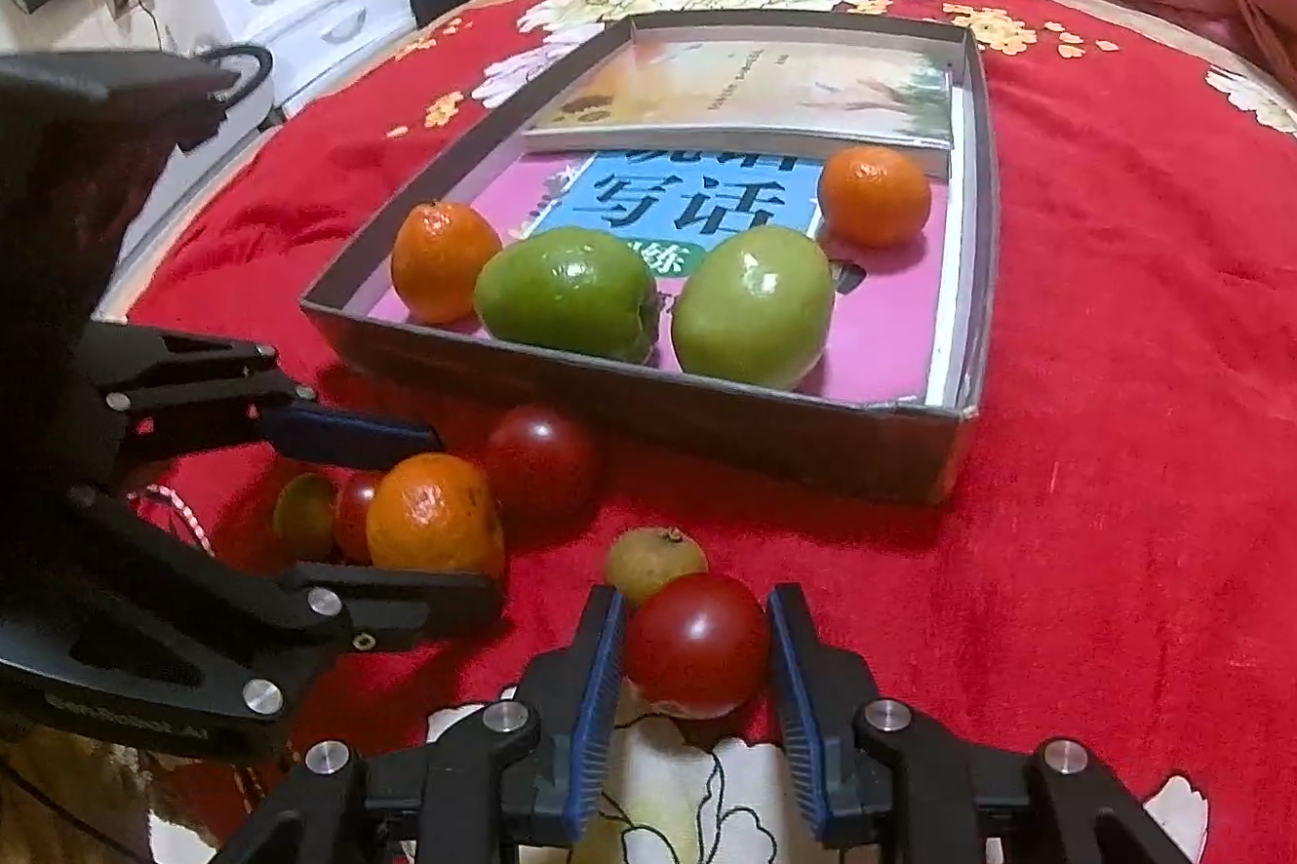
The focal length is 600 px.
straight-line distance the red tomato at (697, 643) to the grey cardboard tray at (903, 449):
6.1 cm
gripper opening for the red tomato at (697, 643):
2.9 cm
